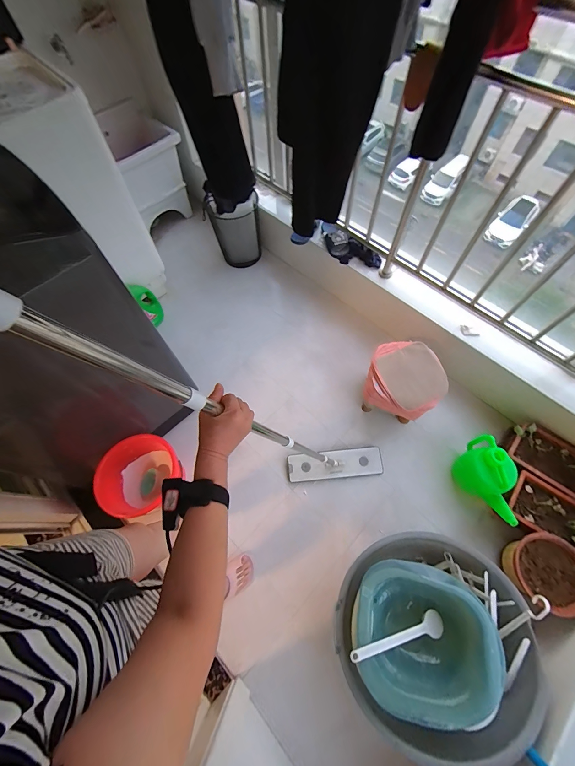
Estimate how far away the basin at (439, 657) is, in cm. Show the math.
Edges: (427, 564), (427, 728)
Real size ~ 48.5 cm
Size in the image = 728 - 564 = 164 px
Focal length ~ 300 px
Distance = focal length * real size / size in the image = 300 * 48.5 / 164 = 88.7 cm
